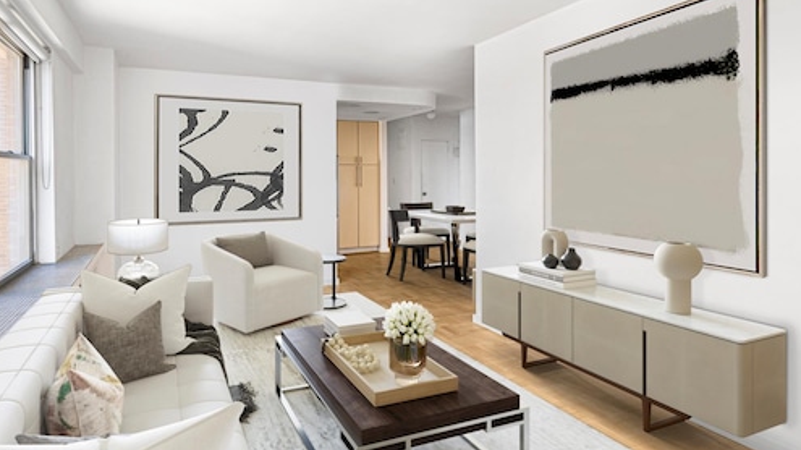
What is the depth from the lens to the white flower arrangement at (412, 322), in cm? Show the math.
Edge pixels: (382, 324), (435, 323)
Actual size parallel to the image plane ~ 22.3 cm
Size in the image = sqrt((435 - 382)**2 + (324 - 323)**2) = 53 px
Focal length ~ 480 px
Distance = focal length * actual size / size in the image = 480 * 22.3 / 53 = 202.0 cm
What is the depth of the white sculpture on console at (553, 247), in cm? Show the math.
Edge pixels: (550, 228), (550, 267)
Actual size parallel to the image plane ~ 25.9 cm
Size in the image = 267 - 228 = 39 px
Distance = focal length * actual size / size in the image = 480 * 25.9 / 39 = 318.8 cm
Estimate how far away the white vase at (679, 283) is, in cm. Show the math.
Edge pixels: (678, 242), (678, 315)
Actual size parallel to the image plane ~ 35.7 cm
Size in the image = 315 - 242 = 73 px
Distance = focal length * actual size / size in the image = 480 * 35.7 / 73 = 234.7 cm
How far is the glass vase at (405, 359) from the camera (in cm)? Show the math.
Edge pixels: (400, 339), (401, 377)
Actual size parallel to the image plane ~ 16.1 cm
Size in the image = sqrt((401 - 400)**2 + (377 - 339)**2) = 38 px
Distance = focal length * actual size / size in the image = 480 * 16.1 / 38 = 203.4 cm
